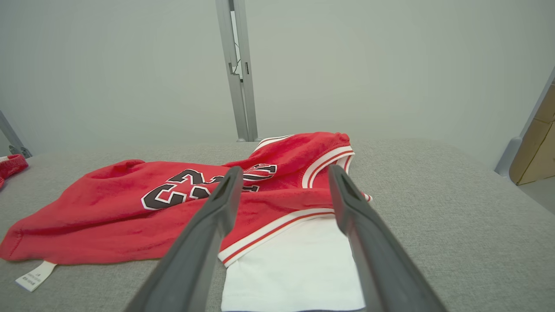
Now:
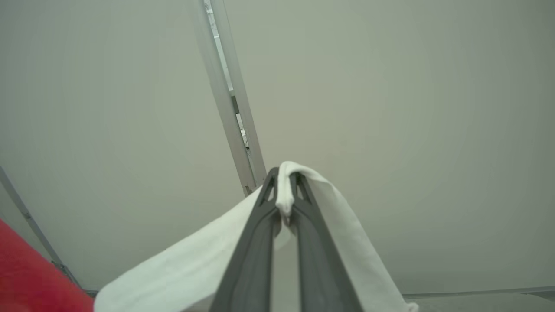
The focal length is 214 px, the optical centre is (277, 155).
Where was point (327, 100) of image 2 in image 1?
out of view
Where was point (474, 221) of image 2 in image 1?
[415, 107]
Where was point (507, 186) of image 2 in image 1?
[443, 78]
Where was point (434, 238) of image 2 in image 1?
[384, 121]
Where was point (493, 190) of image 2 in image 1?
[433, 80]
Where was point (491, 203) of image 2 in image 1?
[430, 92]
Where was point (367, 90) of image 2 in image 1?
out of view
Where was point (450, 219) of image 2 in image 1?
[398, 104]
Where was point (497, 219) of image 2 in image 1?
[432, 107]
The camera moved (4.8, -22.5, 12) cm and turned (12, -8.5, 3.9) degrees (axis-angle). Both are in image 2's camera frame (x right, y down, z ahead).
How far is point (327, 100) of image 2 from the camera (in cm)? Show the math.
Same point in image 1: out of view, so can't triangulate
Estimated depth ≈ 51.0 cm
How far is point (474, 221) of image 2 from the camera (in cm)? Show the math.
Same point in image 1: (415, 107)
Lens distortion: too large to triangulate
Estimated depth ≈ 53.9 cm
